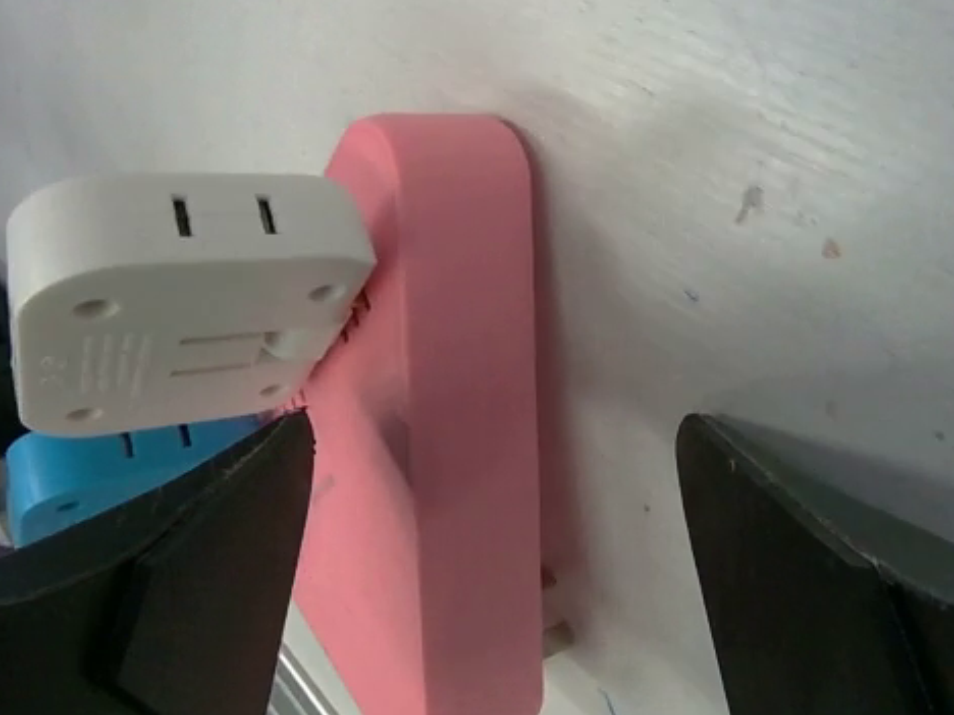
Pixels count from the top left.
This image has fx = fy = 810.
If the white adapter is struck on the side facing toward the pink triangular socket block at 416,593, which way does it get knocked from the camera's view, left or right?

left

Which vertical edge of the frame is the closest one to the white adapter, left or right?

left

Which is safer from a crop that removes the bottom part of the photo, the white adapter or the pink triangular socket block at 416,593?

the white adapter

